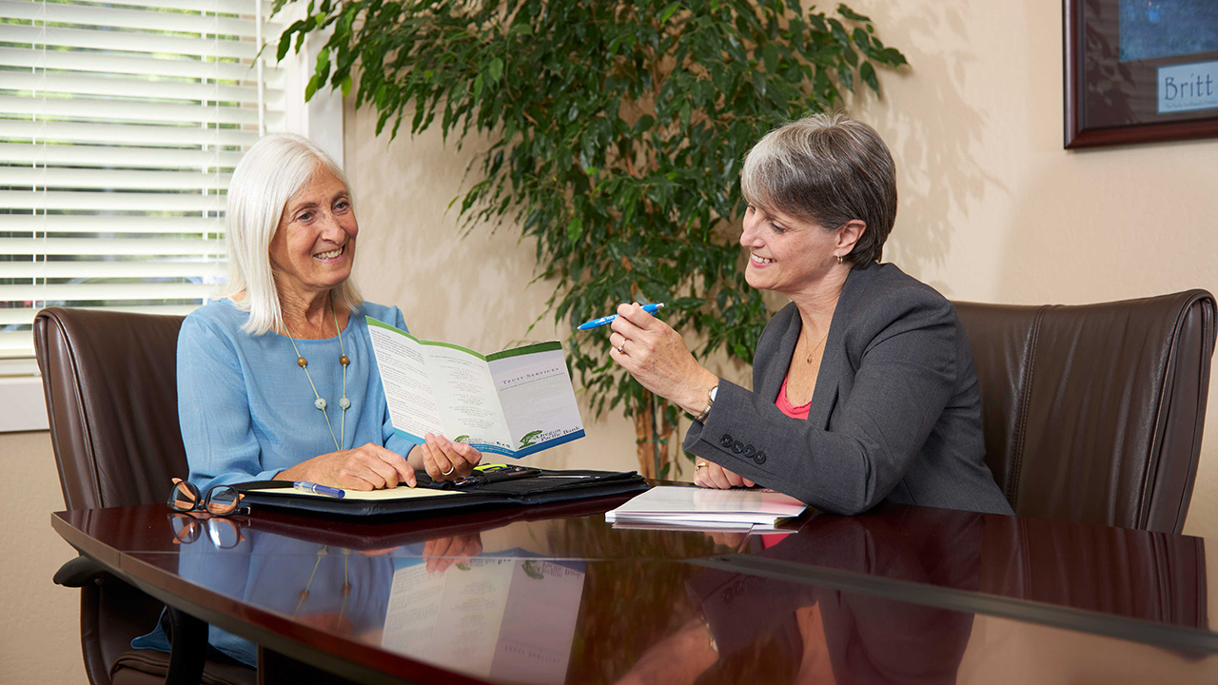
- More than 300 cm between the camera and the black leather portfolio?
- No.
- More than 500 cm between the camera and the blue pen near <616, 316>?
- No.
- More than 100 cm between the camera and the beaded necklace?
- Yes.
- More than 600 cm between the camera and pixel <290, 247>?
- No.
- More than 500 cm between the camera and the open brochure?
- No.
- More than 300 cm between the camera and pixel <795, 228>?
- No.
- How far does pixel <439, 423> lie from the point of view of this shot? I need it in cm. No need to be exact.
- Roughly 217 cm.
